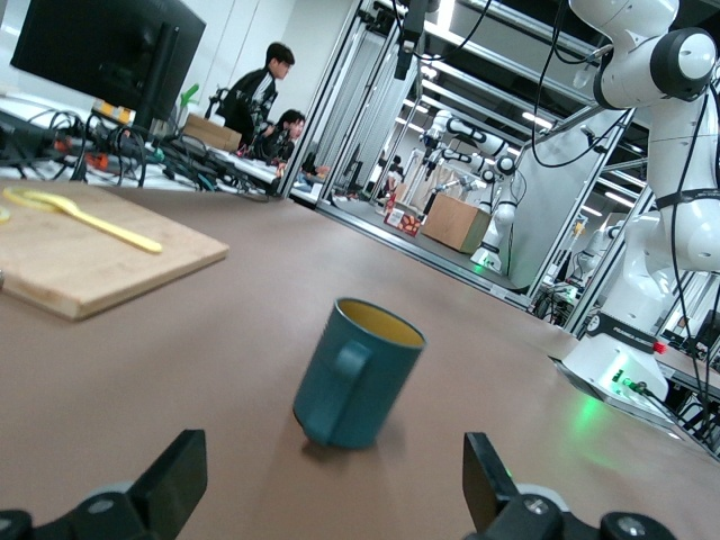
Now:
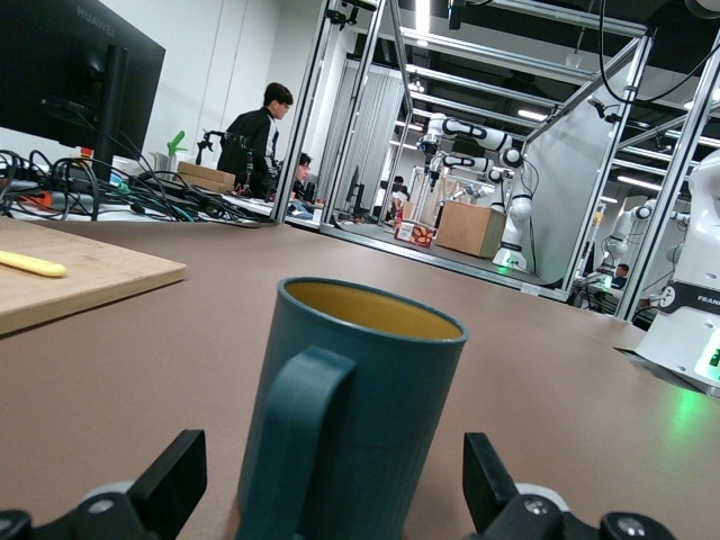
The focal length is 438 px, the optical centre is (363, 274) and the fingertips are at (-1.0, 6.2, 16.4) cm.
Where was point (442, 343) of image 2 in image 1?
[412, 348]
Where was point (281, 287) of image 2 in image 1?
[336, 303]
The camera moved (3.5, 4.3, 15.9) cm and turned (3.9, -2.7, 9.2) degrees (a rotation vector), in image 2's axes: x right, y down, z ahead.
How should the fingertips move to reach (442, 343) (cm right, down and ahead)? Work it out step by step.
Same point in image 1: (412, 348)
Lens distortion: small
Without the rotation = (412, 348) rotated by (-3.9, 2.7, -9.2) degrees = (448, 369)
Shift in y = 369 − 343 = 26 px
Pixels from centre = 369 − 274 = 95 px
Depth = (focal length × move down − pixels from centre × move ahead) / shift = (438 × 4.3 − 95 × 15.9) / 26 = (1883.4 − 1510.5) / 26 = 372.9 / 26 = 14.3 cm
Right of the camera = (x − centre x) × depth / focal length = (442 − 363) × 14.3 / 438 = 2.6 cm
Down from the camera = (y − centre y) × depth / focal length = (343 − 274) × 14.3 / 438 = 2.3 cm
Offset = (right, down, depth) − fingertips = (2.6, 2.3, 14.3) − (-1.0, 6.2, 16.4) = (3.6, -3.9, -2.1) cm
Between the fingers? no
